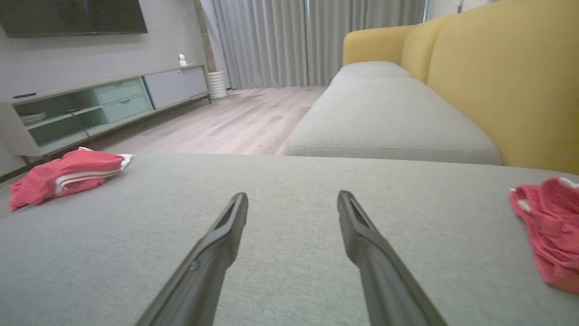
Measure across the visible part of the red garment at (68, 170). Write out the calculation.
Actual span ≈ 7.8 cm
Edges: (63, 155), (75, 193)
Apparent span = sqrt((75 - 63)^2 + (193 - 155)^2) = 40 px
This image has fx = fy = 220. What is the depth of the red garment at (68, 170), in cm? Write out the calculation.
Depth = focal length * actual span / apparent span = 220 * 7.8 / 40 = 42.9 cm
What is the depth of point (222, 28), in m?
3.55
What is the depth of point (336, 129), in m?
0.64
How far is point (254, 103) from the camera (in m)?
2.77
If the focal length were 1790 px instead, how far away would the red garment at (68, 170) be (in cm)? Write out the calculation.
Depth = focal length * actual span / apparent span = 1790 * 7.8 / 40 = 349.1 cm
